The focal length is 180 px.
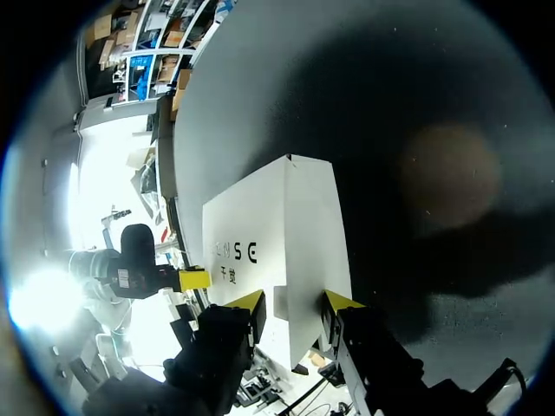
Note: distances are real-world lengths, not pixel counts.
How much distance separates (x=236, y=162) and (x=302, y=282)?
0.634ft

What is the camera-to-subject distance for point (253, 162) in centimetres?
20.3

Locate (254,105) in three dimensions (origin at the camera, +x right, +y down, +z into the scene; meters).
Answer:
(-0.043, -0.139, 0.183)

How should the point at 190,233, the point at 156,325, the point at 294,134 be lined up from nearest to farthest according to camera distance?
the point at 294,134
the point at 190,233
the point at 156,325

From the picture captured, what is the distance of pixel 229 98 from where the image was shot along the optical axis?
22.4cm

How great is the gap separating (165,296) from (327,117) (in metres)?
3.47

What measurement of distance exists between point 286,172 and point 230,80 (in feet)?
0.81

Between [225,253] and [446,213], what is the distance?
7.29 inches

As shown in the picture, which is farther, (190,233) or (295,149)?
(190,233)

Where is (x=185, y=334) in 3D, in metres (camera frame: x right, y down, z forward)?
(-1.813, 1.945, 2.307)

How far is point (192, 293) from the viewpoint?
3.976 feet

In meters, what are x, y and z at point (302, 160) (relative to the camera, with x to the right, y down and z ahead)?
(0.007, -0.037, 0.107)

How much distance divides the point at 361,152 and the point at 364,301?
11.3 centimetres

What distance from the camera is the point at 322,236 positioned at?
0.374 feet

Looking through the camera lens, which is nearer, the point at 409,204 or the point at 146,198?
the point at 409,204

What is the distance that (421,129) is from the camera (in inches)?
3.01

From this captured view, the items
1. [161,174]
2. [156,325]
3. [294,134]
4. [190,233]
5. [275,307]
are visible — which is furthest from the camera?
[156,325]

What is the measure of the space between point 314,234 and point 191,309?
333.6cm

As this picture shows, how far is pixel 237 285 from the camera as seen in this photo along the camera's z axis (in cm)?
15.4

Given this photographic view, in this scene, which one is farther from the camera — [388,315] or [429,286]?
[388,315]

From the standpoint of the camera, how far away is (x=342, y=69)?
9.9 centimetres

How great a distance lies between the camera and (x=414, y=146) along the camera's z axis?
0.271 feet

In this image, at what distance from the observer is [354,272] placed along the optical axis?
0.13m
